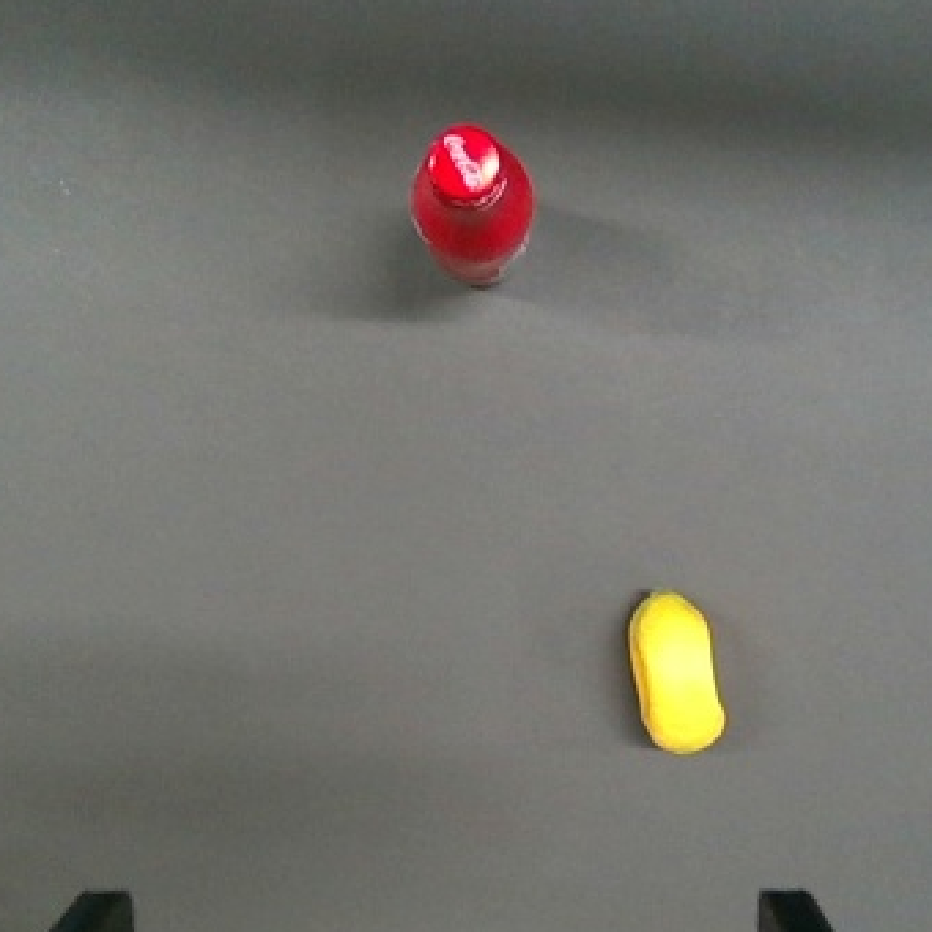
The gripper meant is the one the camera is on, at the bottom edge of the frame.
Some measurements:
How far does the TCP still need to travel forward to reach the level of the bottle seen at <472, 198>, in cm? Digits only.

25.1

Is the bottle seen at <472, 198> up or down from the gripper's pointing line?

up

